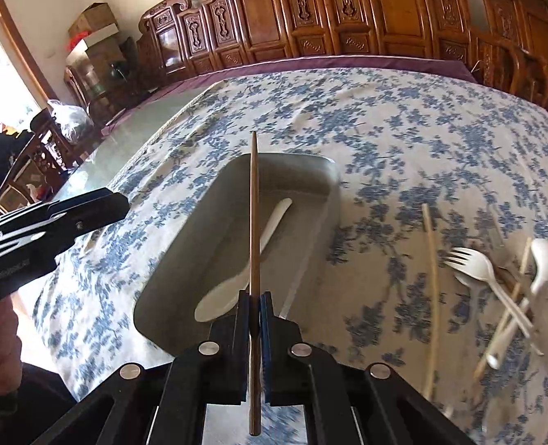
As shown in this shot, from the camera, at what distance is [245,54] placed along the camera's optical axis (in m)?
1.197

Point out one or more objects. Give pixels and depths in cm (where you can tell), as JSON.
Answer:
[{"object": "grey metal tray", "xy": [211, 243], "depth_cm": 25.7}, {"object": "white plastic spoon", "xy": [221, 298], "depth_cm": 20.4}, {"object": "long brown chopstick", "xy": [254, 215], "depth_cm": 15.0}, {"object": "white ceramic spoon", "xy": [545, 254]}, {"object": "pale chopstick", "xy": [434, 288], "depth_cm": 17.7}]

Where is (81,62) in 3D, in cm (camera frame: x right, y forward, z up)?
(-138.3, 117.2, 124.0)

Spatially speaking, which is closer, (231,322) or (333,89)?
(231,322)

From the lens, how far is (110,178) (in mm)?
482

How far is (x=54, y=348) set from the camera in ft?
0.727

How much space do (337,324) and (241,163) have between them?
19.0 cm

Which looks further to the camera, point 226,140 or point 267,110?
point 267,110

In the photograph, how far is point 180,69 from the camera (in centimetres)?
141.7

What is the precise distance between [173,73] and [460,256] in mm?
1883

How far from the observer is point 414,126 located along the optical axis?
0.321m

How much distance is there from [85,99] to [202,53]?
937mm

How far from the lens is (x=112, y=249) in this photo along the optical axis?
0.316 metres

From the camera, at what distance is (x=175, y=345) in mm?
200

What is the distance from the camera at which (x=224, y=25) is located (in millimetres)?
1110

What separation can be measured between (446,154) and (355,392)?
0.323 meters

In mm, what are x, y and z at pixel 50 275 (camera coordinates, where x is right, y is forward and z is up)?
(-414, 325, -92)

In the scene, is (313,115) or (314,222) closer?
(314,222)
